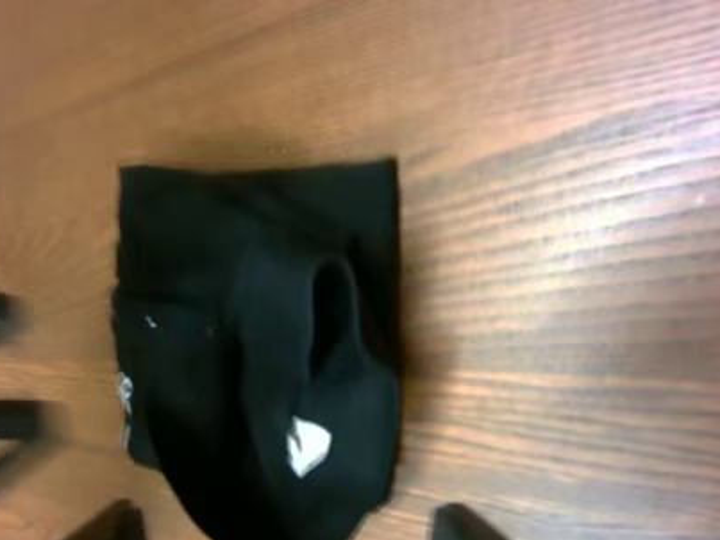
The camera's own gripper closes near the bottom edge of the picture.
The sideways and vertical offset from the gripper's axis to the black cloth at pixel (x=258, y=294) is 1.6 cm to the left and 4.6 cm down.
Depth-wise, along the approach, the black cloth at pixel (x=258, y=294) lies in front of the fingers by 21.8 cm.
